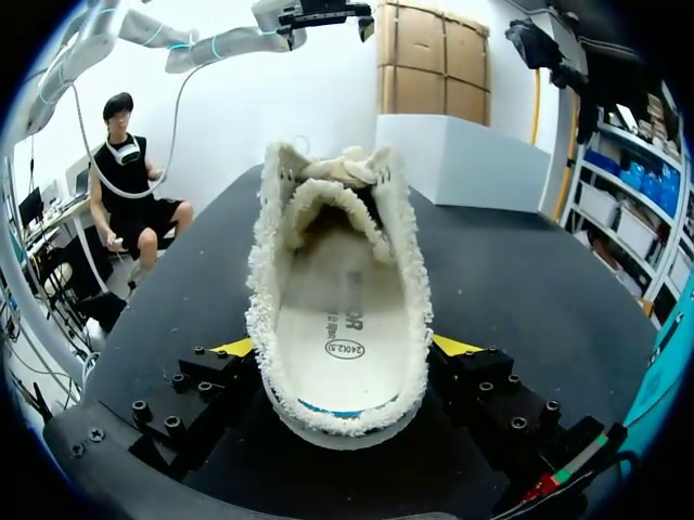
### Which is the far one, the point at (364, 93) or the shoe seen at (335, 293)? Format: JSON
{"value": "point at (364, 93)"}

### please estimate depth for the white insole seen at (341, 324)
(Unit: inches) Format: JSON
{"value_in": 4.3}

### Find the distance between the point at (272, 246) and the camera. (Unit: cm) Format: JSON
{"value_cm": 9.6}

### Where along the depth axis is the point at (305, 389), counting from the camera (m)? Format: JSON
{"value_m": 0.074}

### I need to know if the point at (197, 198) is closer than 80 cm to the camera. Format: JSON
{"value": false}

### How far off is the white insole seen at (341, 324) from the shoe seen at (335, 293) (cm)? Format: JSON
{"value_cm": 2.4}

